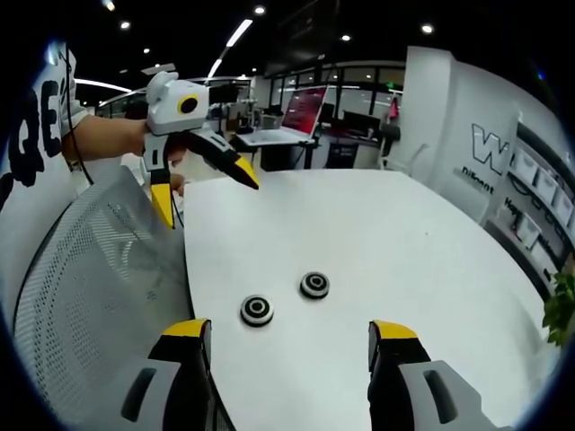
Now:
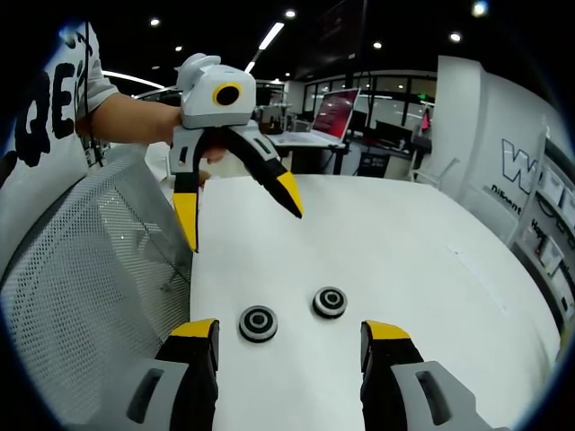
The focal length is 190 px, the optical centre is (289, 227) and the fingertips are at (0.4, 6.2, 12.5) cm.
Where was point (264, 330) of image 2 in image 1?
[262, 315]
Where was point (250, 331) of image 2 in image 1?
[250, 317]
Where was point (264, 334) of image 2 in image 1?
[263, 318]
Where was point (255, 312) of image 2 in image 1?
[254, 300]
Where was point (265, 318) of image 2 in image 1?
[262, 304]
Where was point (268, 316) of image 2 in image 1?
[265, 303]
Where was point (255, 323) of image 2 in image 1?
[254, 309]
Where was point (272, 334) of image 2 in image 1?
[270, 318]
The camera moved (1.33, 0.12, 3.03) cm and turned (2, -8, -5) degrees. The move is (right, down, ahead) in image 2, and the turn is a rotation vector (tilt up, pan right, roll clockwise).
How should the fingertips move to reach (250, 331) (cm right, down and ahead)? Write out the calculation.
In image 1: (250, 317)
Lens distortion: large, but it has little effect on this depth
Corrected for the turn = (250, 317) rotated by (-2, 8, 5) degrees = (269, 321)
Parallax in x = 269 - 250 = 19 px
Pixels from centre = 269 - 289 = -20 px
Depth = (focal length * move right - pixels from centre * move ahead) / parallax = (190 * 1.33 - (-20) * 3.03) / 19 = (252.7 - (-60.6)) / 19 = 313.3 / 19 = 16.5 cm
Right of the camera: about -3.9 cm
Down from the camera: about 10.3 cm
From the fingertips = (right, down, depth) - fingertips = (-3.9, 10.3, 16.5) - (0.4, 6.2, 12.5) = (-4.3, 4.1, 4.0) cm
Would the fingertips close on that exact spot? no
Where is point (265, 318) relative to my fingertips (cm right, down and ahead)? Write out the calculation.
In image 1: (262, 304)
Lens distortion: too large to triangulate
Estimated depth: about 18.8 cm
Right of the camera: about -2.6 cm
Down from the camera: about 9.8 cm
From the fingertips = (right, down, depth) - fingertips = (-2.6, 9.8, 18.8) - (0.4, 6.2, 12.5) = (-3.0, 3.6, 6.3) cm
Would the fingertips close on that exact spot? no
